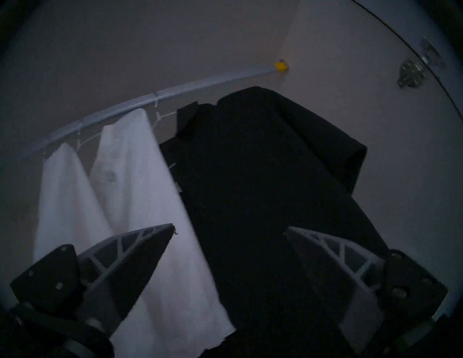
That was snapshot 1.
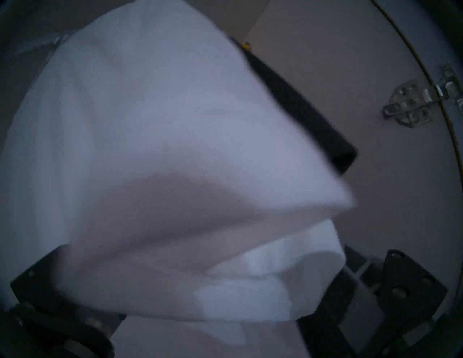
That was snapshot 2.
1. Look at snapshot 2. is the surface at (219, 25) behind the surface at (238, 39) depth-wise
No
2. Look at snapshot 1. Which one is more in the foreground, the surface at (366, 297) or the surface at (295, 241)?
Should be the surface at (366, 297).
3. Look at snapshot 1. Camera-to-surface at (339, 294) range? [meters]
About 0.064 m.
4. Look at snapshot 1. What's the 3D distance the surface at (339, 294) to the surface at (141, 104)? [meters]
Around 0.501 m, point to point.
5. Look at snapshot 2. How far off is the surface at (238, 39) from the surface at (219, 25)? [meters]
About 0.080 m apart.
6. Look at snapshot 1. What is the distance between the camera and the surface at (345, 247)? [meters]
The depth is 0.077 m.
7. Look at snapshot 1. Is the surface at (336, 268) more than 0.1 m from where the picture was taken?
No
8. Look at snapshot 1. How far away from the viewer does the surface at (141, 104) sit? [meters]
Roughly 0.414 m.
